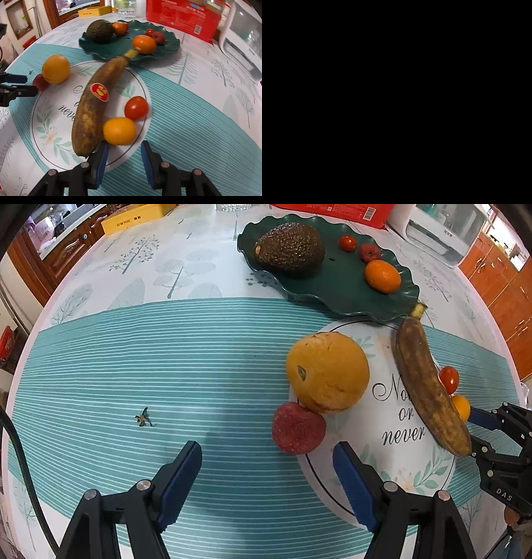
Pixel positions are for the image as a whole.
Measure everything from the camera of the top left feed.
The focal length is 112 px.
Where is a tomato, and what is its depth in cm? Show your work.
Position in the image: (136, 108)
Edge pixels: (126, 103), (147, 113)
Size in pixels = sqrt((147 - 126)**2 + (113 - 103)**2) = 23 px
Physical size ~ 2.7 cm
Depth = focal length * physical size / size in pixels = 112 * 2.7 / 23 = 13.1 cm
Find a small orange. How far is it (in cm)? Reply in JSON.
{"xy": [119, 131], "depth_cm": 10.8}
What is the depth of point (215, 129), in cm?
13.2
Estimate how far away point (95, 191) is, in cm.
10.3
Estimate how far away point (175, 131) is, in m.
0.13
